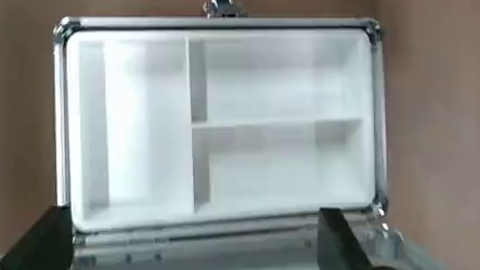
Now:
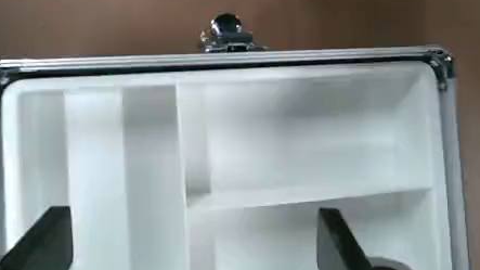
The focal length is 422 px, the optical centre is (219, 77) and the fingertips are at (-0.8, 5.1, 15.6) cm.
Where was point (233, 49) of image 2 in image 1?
[226, 16]
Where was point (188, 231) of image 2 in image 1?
[192, 146]
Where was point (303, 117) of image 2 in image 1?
[275, 65]
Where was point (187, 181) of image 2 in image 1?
[192, 109]
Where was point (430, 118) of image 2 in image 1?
[364, 69]
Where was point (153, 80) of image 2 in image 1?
[170, 36]
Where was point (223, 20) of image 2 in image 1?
out of view
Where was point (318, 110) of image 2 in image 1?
[285, 60]
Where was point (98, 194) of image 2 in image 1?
[127, 116]
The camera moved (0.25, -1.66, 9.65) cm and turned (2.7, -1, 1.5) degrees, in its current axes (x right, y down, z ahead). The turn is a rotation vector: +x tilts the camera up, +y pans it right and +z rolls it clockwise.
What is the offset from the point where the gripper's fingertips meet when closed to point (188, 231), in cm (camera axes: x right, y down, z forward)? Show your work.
In image 1: (192, 146)
Lens distortion: small
Without the rotation = (192, 146) rotated by (-2.7, 1, -1.5) degrees = (201, 167)
Shift in y = 167 − 231 = -64 px
Pixels from centre = 167 − 77 = 90 px
Depth = (focal length × move down − pixels from centre × move ahead) ÷ shift = (422 × (-1.66) − 90 × 9.65) ÷ (-64) = (-700.52 − 868.5) ÷ (-64) = -1569.02 ÷ (-64) = 24.5 cm
Right of the camera = (x − centre x) × depth ÷ focal length = (188 − 219) × 24.5 ÷ 422 = -1.8 cm
Down from the camera = (y − centre y) × depth ÷ focal length = (231 − 77) × 24.5 ÷ 422 = 8.9 cm
Offset = (right, down, depth) − fingertips = (-1.8, 8.9, 24.5) − (-0.8, 5.1, 15.6) = (-1.0, 3.8, 8.9) cm
Between the fingers? no
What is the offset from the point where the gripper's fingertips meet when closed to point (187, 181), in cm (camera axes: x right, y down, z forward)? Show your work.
In image 1: (192, 109)
Lens distortion: small
Without the rotation = (192, 109) rotated by (-2.7, 1, -1.5) degrees = (200, 130)
Shift in y = 130 − 181 = -51 px
Pixels from centre = 130 − 77 = 53 px
Depth = (focal length × move down − pixels from centre × move ahead) ÷ shift = (422 × (-1.66) − 53 × 9.65) ÷ (-51) = (-700.52 − 511.45) ÷ (-51) = -1211.97 ÷ (-51) = 23.8 cm
Right of the camera = (x − centre x) × depth ÷ focal length = (187 − 219) × 23.8 ÷ 422 = -1.8 cm
Down from the camera = (y − centre y) × depth ÷ focal length = (181 − 77) × 23.8 ÷ 422 = 5.9 cm
Offset = (right, down, depth) − fingertips = (-1.8, 5.9, 23.8) − (-0.8, 5.1, 15.6) = (-1.0, 0.8, 8.2) cm
Between the fingers? no
